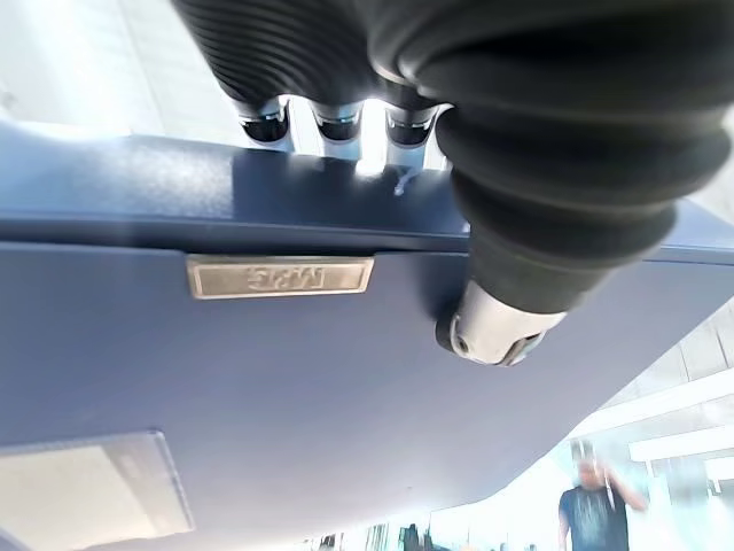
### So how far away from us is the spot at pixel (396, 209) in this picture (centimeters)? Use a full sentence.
The spot at pixel (396, 209) sits 9.5cm from the camera.

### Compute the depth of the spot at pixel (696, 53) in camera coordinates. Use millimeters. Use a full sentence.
The spot at pixel (696, 53) has a depth from the camera of 41mm.

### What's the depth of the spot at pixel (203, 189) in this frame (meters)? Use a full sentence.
The camera is separated from the spot at pixel (203, 189) by 0.084m.

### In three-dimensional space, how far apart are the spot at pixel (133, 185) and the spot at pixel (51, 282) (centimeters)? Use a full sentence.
The 3D distance between the spot at pixel (133, 185) and the spot at pixel (51, 282) comes to 2.7cm.

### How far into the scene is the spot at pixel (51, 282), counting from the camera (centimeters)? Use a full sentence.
The camera is separated from the spot at pixel (51, 282) by 7.5cm.

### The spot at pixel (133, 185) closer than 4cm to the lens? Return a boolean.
False

